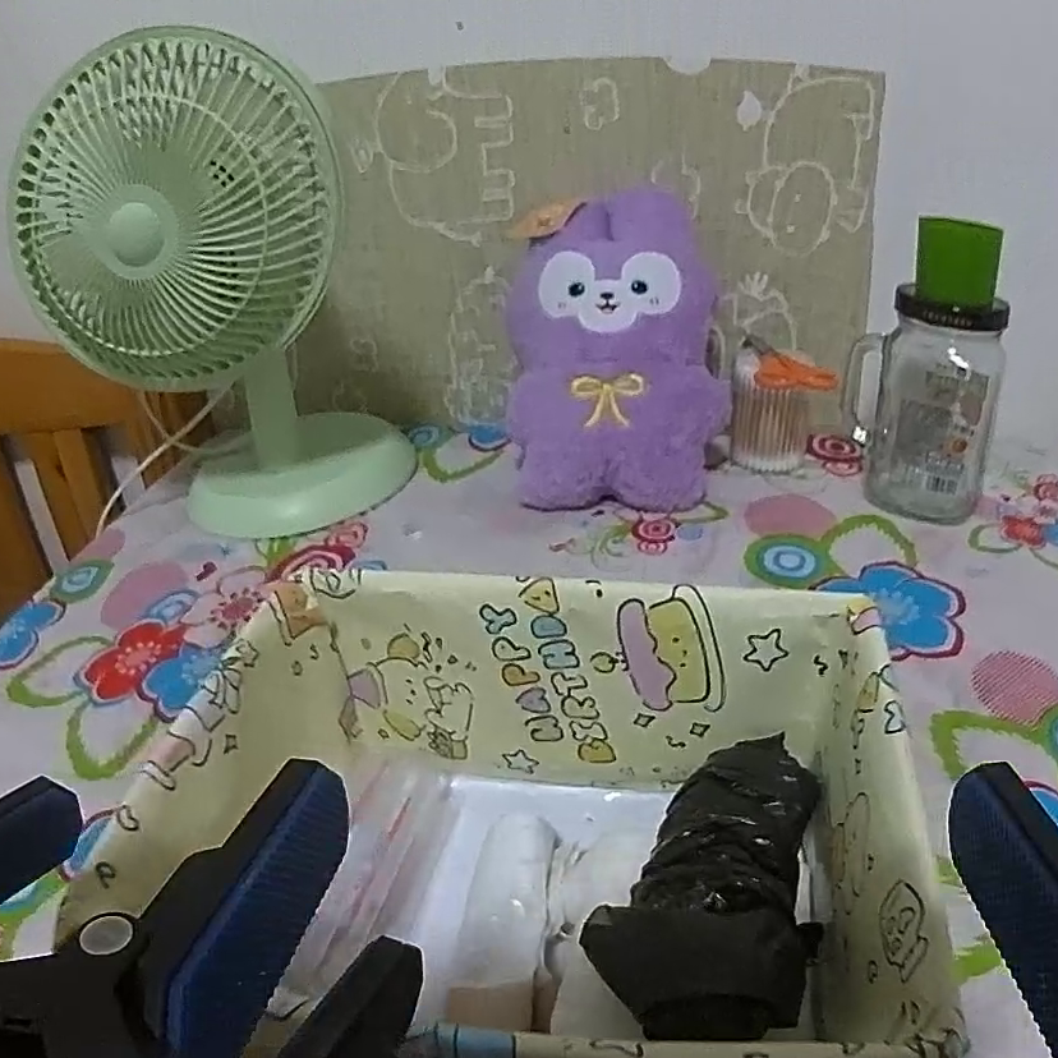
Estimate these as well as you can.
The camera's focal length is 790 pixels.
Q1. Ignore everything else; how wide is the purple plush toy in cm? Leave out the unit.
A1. 12.3

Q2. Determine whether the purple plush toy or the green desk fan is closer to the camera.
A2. green desk fan

